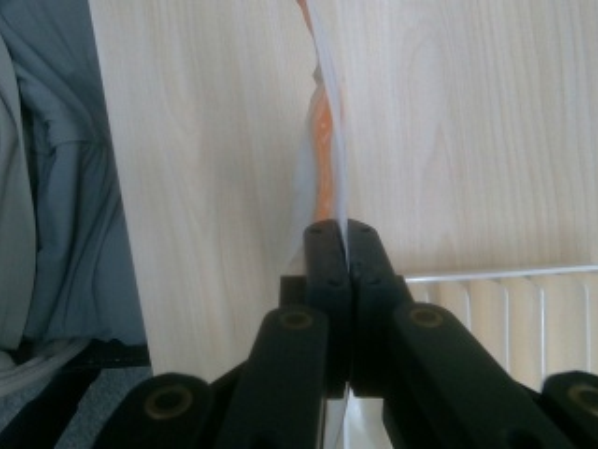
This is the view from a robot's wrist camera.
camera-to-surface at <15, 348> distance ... 422 mm
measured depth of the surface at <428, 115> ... 321 mm
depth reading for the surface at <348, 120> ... 321 mm
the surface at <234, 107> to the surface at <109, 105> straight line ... 99 mm
